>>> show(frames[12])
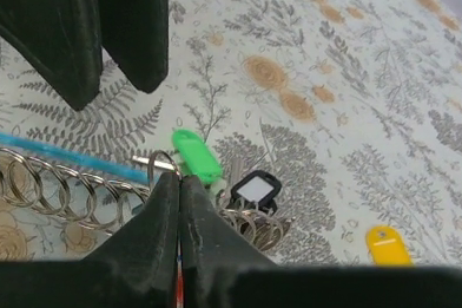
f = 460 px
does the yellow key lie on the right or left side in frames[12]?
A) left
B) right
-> B) right
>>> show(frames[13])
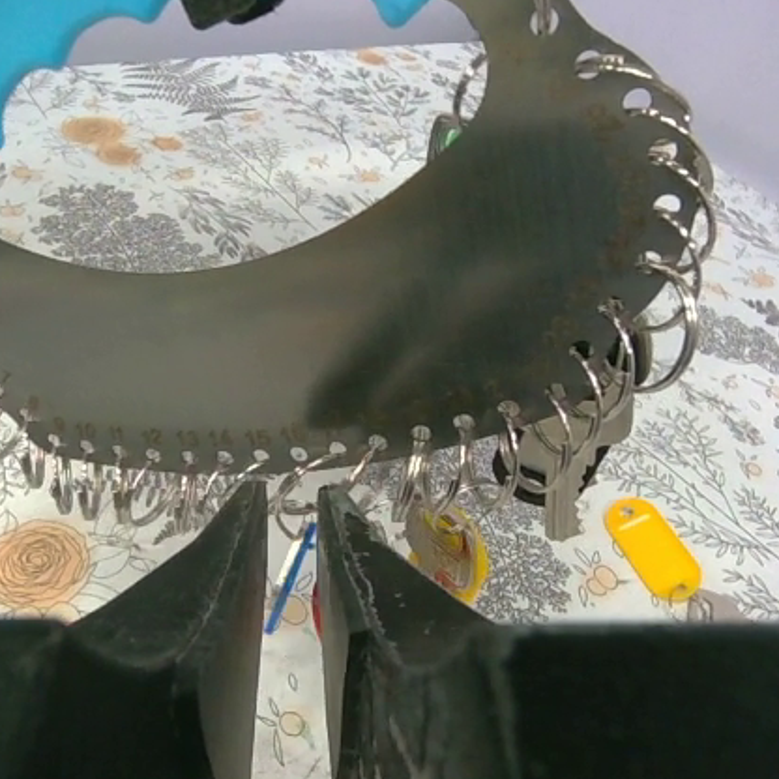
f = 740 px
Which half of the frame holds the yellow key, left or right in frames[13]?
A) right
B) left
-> A) right
